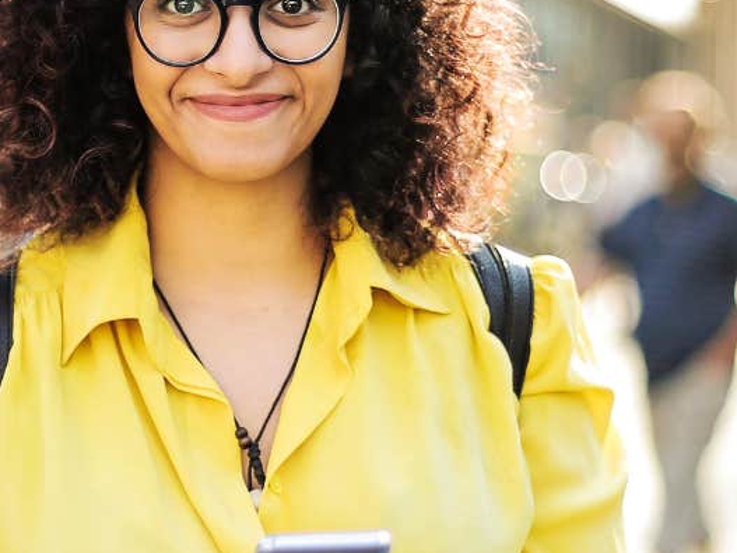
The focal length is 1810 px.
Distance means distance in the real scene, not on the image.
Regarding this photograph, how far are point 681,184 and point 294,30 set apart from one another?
559 cm

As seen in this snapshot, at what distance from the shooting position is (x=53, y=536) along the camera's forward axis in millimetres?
1881

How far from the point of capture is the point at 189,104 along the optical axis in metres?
2.03

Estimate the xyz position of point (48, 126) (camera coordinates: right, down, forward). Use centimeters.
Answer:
(-38, -18, 213)

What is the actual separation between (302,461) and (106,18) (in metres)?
0.58

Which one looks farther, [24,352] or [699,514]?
[699,514]

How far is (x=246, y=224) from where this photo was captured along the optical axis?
2.13 m

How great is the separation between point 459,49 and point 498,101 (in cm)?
10

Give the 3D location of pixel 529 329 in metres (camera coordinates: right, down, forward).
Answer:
(0.19, 0.06, 2.12)

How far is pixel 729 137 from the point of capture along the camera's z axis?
2179 cm

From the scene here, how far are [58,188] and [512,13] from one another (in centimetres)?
70

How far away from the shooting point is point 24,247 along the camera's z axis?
211cm

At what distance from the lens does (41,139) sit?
2.14m

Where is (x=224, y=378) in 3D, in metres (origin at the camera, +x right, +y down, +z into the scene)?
(-0.16, 0.12, 2.06)

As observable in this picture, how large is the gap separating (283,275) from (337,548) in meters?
0.62

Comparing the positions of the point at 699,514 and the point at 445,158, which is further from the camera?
the point at 699,514

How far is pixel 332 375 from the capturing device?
2.03m

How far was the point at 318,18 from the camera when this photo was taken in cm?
203

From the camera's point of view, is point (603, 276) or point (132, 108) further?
point (603, 276)

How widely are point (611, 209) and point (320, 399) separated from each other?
59.1 ft

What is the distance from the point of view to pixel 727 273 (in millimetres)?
7290
